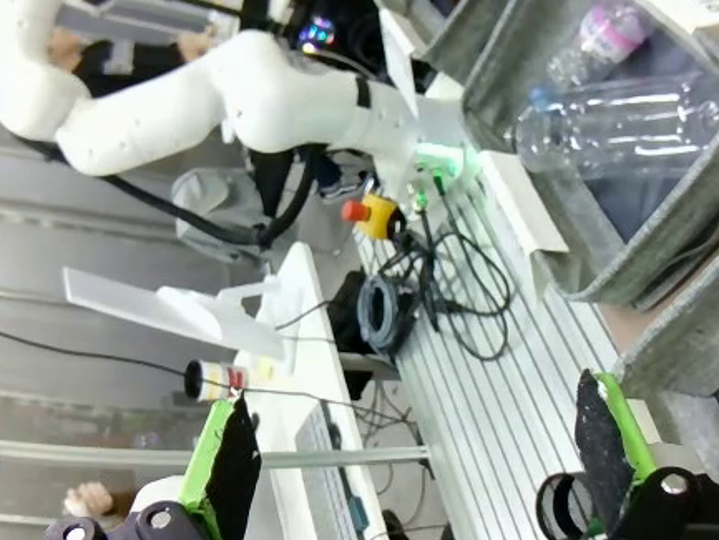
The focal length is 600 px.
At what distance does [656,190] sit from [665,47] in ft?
0.434

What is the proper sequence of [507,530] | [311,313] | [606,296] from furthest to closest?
[311,313], [507,530], [606,296]

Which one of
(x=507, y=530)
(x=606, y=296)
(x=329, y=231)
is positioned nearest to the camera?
(x=606, y=296)

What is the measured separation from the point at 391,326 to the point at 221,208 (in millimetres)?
1871

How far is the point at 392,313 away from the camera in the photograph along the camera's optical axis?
102.2 cm

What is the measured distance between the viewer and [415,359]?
1.018 meters

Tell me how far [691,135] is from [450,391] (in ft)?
1.968

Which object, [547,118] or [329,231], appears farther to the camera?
[329,231]

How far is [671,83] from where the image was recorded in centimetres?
44.1

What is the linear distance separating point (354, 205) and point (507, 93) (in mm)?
538

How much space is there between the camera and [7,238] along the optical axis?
2910mm

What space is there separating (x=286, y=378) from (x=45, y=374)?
1.984m

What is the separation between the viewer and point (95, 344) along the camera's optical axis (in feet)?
9.394

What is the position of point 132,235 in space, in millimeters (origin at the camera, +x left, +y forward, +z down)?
(1334, 3384, -200)

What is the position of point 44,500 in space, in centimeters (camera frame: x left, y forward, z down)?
(138.6, 227.4, 100.5)

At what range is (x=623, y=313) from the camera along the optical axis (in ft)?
1.647

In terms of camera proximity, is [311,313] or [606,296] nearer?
[606,296]

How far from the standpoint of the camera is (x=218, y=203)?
8.981 feet

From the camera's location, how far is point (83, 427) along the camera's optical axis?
2.591 meters

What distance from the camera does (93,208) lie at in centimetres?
335.0

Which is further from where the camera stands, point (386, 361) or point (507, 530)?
point (386, 361)

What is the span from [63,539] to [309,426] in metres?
1.037

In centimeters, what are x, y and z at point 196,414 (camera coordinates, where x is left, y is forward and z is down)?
(82.0, 291.8, 72.3)
